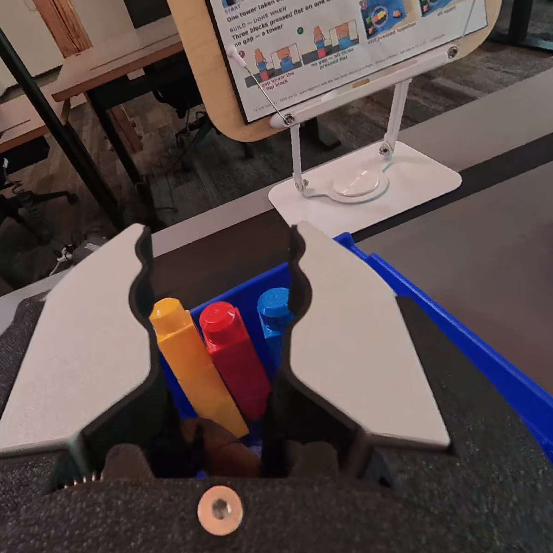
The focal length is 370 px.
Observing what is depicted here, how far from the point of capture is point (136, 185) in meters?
1.963

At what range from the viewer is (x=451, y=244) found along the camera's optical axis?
0.448 m

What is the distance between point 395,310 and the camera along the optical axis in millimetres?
93

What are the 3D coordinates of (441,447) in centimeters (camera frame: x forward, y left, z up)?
(6.8, -2.6, -2.7)

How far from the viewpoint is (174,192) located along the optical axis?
80.14 inches

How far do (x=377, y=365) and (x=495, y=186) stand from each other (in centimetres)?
50.3

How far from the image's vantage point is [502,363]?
0.242 m

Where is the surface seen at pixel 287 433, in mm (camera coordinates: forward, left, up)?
(82, -1, -33)

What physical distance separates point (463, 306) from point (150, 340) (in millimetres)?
373

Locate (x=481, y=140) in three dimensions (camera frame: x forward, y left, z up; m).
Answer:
(0.571, -0.284, 0.198)

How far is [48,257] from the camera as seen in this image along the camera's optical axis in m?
1.860

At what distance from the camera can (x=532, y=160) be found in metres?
0.518

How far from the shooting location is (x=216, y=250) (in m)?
0.520

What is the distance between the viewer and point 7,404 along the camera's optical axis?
63 millimetres
